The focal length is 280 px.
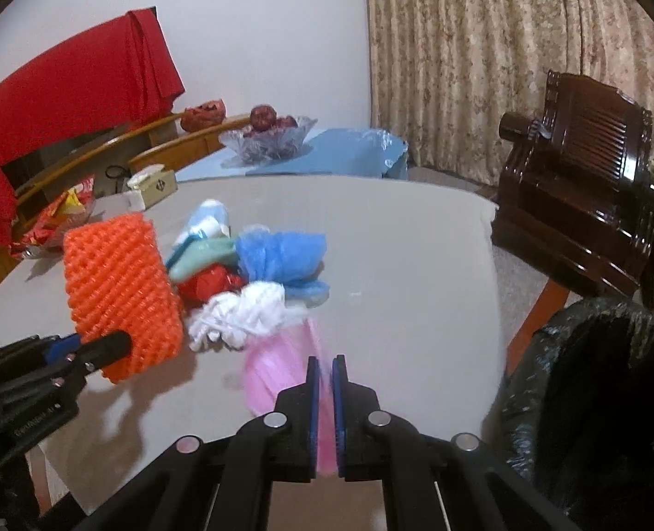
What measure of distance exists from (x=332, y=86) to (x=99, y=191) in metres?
1.841

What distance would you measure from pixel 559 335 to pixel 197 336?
0.285 meters

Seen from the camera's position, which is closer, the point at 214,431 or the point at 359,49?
the point at 214,431

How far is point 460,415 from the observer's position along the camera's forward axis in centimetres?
15.3

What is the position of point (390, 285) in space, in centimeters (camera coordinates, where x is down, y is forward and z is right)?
(1.8, 26.6, 6.1)

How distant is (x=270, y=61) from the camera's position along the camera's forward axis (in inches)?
61.97

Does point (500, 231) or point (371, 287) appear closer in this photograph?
point (371, 287)

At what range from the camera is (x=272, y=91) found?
169.5 centimetres

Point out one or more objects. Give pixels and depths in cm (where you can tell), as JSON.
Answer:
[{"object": "pink face mask", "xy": [274, 369]}, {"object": "red wrapper", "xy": [207, 283], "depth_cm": 23.5}, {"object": "blue bag", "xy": [278, 253], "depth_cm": 23.4}, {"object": "dark wooden armchair", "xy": [588, 171]}, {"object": "black-lined bin", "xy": [610, 392]}]

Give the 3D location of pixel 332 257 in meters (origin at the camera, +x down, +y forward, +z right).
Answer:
(-0.009, 0.311, 0.006)

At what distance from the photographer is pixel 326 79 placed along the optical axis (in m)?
1.915

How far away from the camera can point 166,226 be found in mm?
447

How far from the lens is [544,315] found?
31.72 inches

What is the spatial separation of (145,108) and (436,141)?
2.005 m

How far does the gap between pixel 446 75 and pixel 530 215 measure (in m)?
1.389

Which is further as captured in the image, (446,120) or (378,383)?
(446,120)

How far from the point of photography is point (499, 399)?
0.507ft

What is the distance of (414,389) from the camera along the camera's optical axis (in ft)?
0.575
